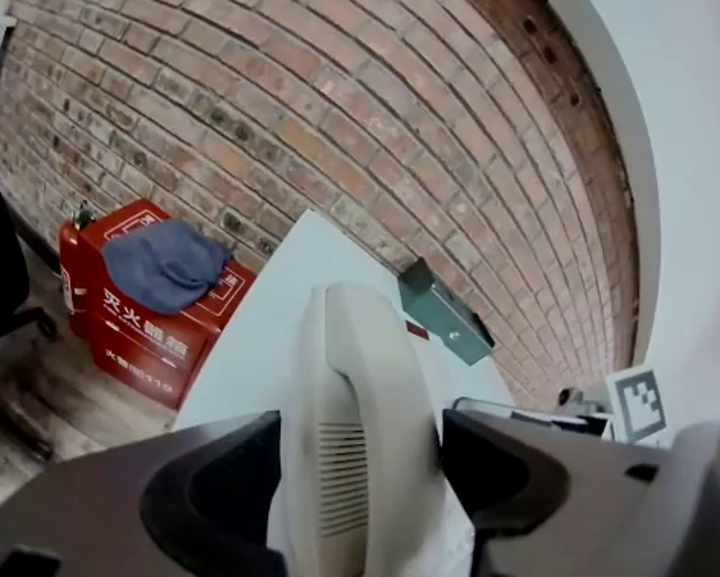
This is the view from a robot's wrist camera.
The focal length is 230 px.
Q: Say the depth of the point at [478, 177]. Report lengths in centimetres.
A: 44.5
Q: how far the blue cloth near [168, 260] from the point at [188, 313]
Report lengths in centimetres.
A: 11.0
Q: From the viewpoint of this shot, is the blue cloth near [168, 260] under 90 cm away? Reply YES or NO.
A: YES
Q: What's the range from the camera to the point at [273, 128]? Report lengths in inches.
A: 15.3
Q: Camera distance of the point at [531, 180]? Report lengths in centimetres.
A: 44.3
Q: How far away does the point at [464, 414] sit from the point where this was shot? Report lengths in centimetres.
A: 7.3
